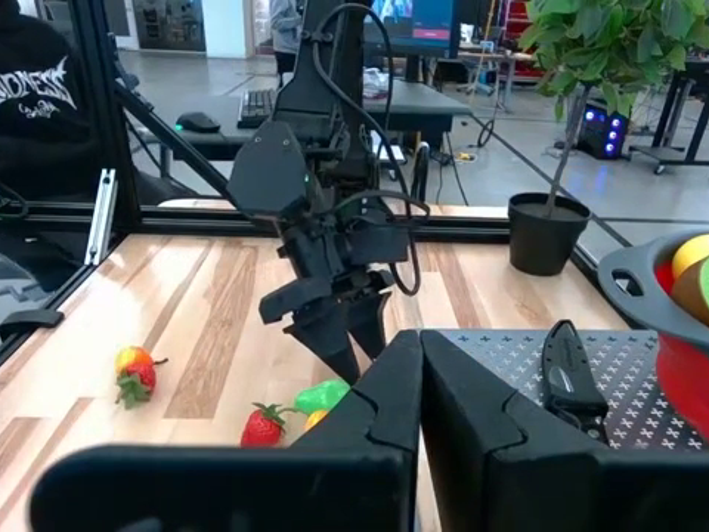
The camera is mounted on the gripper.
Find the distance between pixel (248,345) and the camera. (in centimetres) Roughly 54.9 cm.
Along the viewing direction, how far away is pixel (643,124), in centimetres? Pixel (643,124) sits about 480.4 cm away.
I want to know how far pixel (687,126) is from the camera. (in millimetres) Roughly 4824 mm from the viewpoint.
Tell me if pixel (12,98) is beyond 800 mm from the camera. Yes
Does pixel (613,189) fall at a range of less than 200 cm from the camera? No
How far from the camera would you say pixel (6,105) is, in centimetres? The depth is 125.4 cm.
